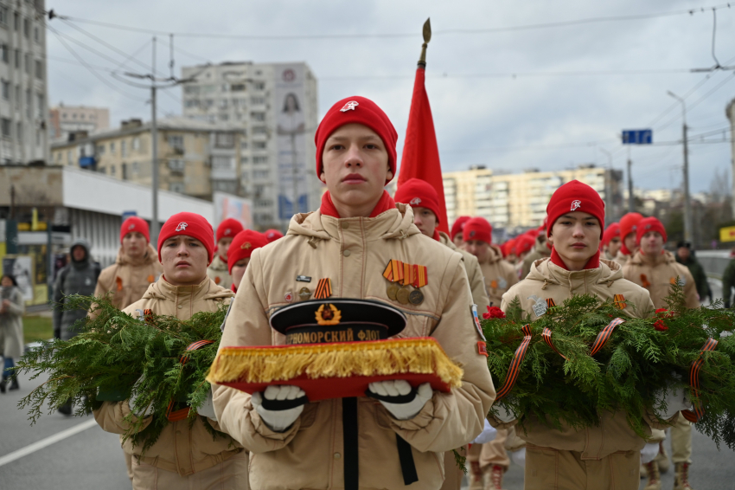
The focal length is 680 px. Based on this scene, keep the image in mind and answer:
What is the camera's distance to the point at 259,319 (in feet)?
7.66

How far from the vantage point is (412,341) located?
1.83 meters

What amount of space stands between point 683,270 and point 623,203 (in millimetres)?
71795

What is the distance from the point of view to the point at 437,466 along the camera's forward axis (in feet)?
7.66

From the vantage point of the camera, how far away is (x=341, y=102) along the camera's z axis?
8.03 ft

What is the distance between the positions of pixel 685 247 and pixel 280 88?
3423 cm

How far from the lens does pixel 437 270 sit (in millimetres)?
2379

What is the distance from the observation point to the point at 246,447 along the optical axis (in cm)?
214

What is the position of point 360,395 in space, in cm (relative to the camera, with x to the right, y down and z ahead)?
(-2, 46, 206)

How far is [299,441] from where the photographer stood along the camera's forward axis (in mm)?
2270

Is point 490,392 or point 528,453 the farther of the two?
point 528,453

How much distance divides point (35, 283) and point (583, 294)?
24.5 meters

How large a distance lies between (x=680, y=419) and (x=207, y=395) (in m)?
5.00

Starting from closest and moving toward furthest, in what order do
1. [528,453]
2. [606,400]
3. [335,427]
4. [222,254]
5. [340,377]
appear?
[340,377] → [335,427] → [606,400] → [528,453] → [222,254]

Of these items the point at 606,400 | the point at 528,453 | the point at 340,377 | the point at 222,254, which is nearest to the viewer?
the point at 340,377

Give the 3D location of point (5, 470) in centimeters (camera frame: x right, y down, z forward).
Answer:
(-374, 233, 698)

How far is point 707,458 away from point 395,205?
19.7 feet

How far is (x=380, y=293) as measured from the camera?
2.29 meters

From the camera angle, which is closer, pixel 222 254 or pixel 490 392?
pixel 490 392

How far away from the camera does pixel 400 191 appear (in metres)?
5.91

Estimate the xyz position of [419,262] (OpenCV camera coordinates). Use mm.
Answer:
(184, 62, 2381)

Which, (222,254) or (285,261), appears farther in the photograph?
(222,254)

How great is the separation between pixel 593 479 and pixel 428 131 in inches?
141
